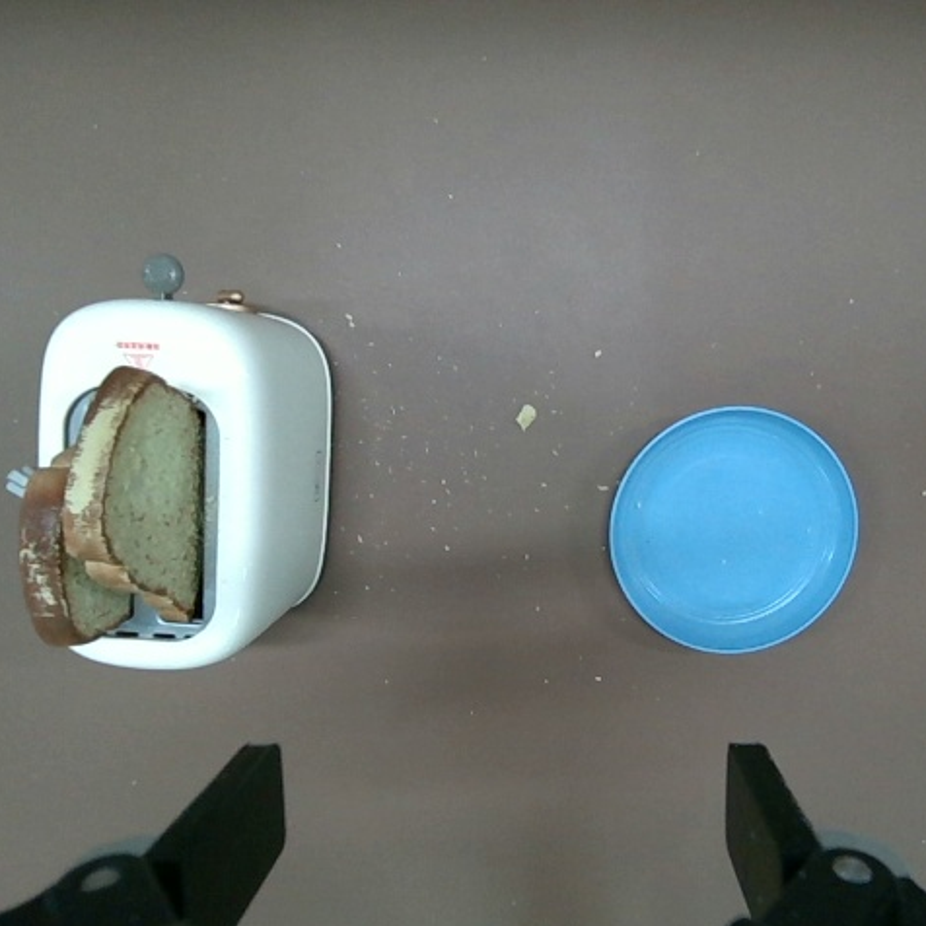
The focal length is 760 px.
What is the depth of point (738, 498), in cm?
61.1
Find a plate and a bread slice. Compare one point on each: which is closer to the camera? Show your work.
Plate: at (736, 520), depth ≈ 61.3 cm
Bread slice: at (131, 514), depth ≈ 37.6 cm
Depths: 37.6 < 61.3
Closer to the camera: bread slice
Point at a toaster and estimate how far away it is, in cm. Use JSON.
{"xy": [251, 368], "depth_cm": 44.5}
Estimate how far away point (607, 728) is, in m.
0.639
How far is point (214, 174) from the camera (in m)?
0.571
